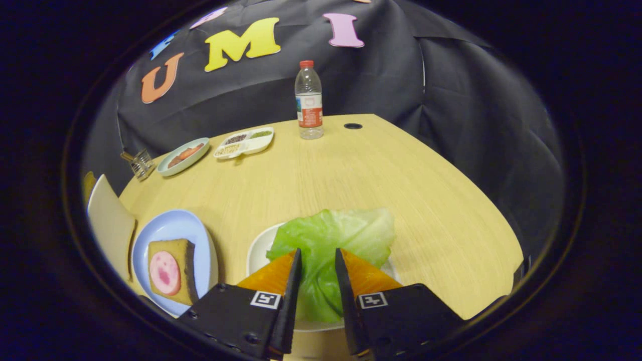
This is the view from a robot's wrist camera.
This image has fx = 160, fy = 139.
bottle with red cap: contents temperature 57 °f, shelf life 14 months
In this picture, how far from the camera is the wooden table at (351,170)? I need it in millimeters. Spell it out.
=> two hundred ninety-two millimetres
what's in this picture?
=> a gripper is reaching toward a green lettuce leaf on a white plate, on a light wooden table with other food and a bottle.
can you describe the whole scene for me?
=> a light wood table is set with a few dishes of food, including a leafy green on a white plate and what looks like bread with a pink slice on a blue plate. a bottle with a red cap stands near the back, and black fabric with colorful letters hangs behind the table. two dark gripper fingers with orange parts reach in from the bottom.
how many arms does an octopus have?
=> an octopus has eight arms.
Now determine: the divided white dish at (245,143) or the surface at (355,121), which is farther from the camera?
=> the surface at (355,121)
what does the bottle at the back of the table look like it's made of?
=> clear plastic
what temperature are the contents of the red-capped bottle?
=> 57 °f
